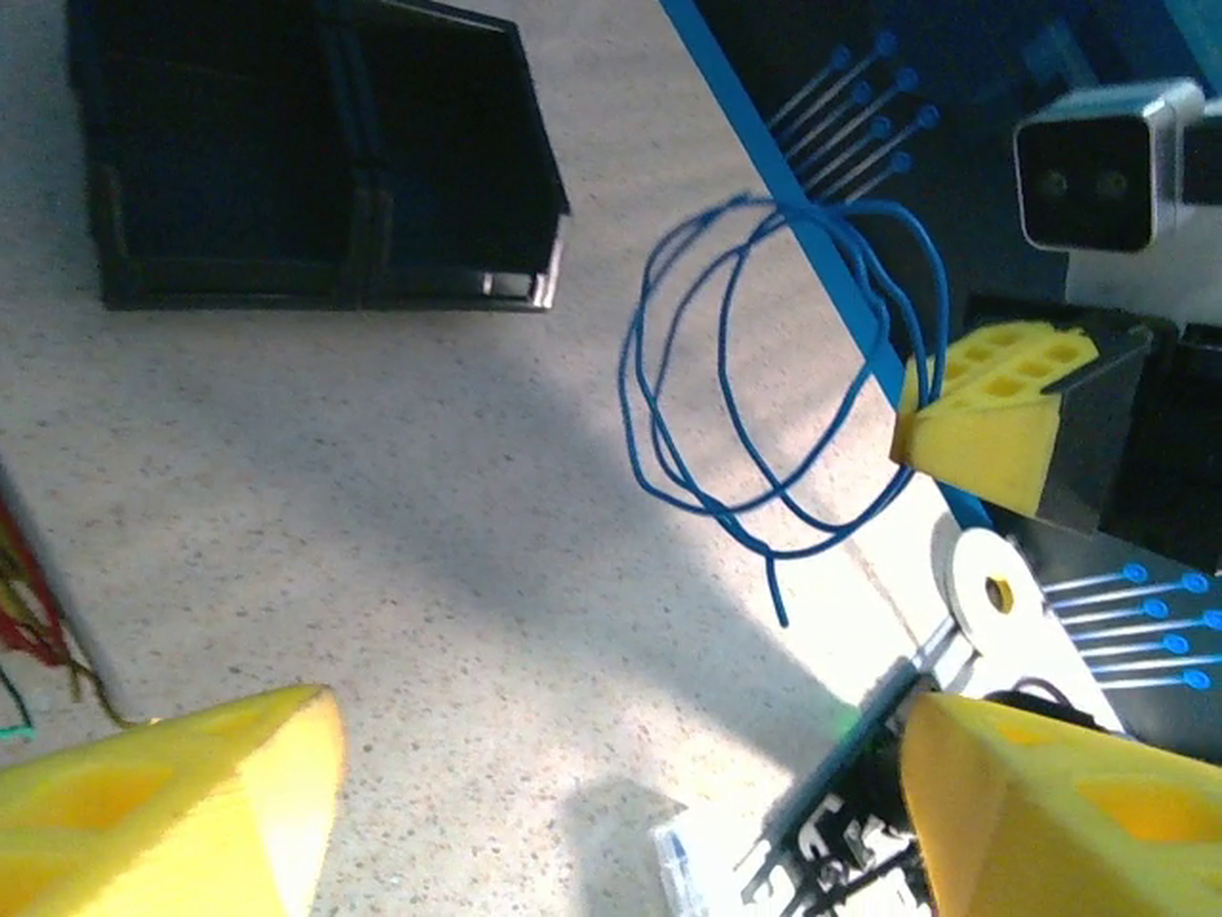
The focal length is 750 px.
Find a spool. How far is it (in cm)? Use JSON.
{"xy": [995, 597], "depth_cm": 68.4}
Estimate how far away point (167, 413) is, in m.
0.37
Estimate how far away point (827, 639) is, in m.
0.56
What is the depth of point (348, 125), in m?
0.38
